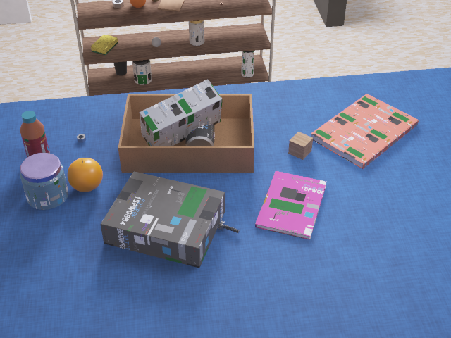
the depth at the bottle at pixel (33, 134) in m? -> Roughly 1.50 m
need distance the bottle at pixel (33, 134) to the block at pixel (300, 145)
(in m) -> Roughly 0.60 m
Please report the distance between the lens and the block at pixel (300, 145). (in m) -> Roughly 1.55 m
Report the depth value at the box at pixel (180, 115). (in m) -> Roughly 1.48 m
At what distance from the camera does pixel (20, 99) appear in m? -> Roughly 3.32 m
What is the distance between the camera and pixel (386, 235) in m? -> Roughly 1.39 m
What depth would a depth sensor at the camera report for pixel (153, 213) in m? -> Roughly 1.36 m
What's the distance to pixel (230, 110) from the camera position in m? -> Roughly 1.66 m
